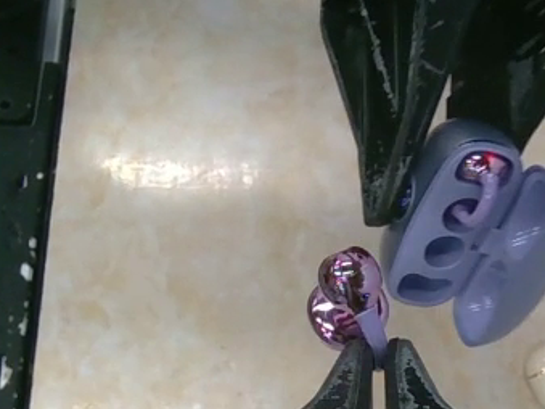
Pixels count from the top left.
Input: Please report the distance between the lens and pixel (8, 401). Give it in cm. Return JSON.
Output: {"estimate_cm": 42.3}
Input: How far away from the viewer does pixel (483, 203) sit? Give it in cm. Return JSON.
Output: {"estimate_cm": 19.2}
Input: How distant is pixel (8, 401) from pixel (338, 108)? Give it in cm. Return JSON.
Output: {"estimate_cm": 28.1}
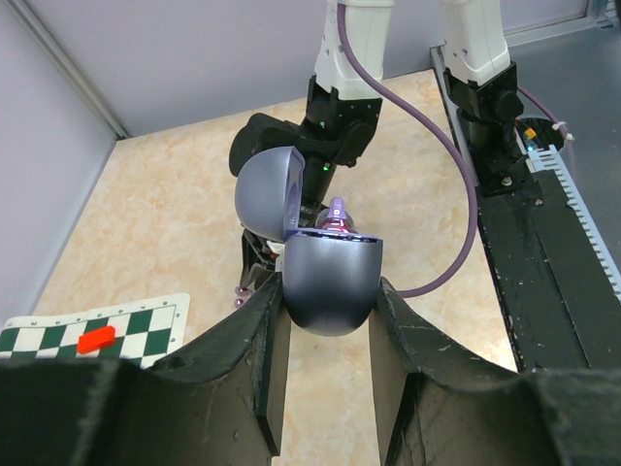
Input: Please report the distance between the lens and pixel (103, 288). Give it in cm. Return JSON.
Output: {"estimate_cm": 68.2}
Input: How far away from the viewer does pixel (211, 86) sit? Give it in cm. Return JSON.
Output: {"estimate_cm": 92.2}
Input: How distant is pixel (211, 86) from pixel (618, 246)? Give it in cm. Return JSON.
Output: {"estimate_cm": 80.4}
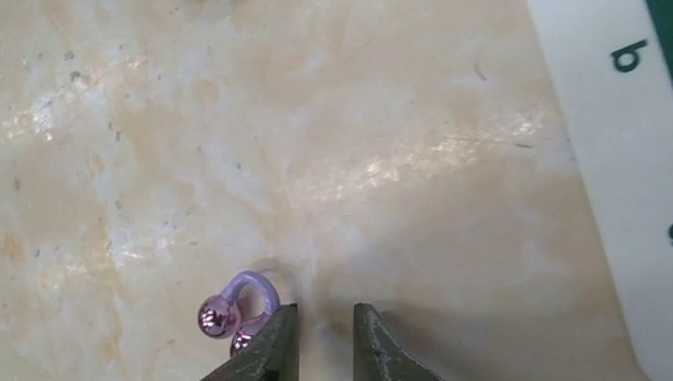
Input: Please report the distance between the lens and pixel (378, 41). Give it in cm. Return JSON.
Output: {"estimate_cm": 14.7}
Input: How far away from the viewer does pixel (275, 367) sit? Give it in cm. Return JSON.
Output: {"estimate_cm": 10.2}
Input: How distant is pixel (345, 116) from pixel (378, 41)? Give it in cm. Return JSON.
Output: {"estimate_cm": 2.0}
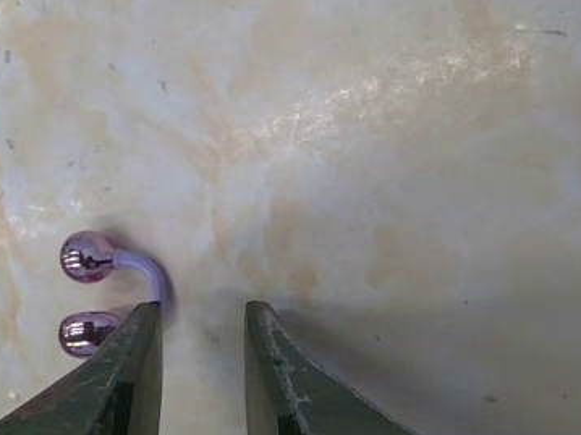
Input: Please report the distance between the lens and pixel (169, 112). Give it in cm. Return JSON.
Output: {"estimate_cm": 15.6}
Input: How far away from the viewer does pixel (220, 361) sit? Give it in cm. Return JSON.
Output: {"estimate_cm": 15.9}
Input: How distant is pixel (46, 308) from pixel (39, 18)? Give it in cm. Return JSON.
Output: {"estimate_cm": 7.4}
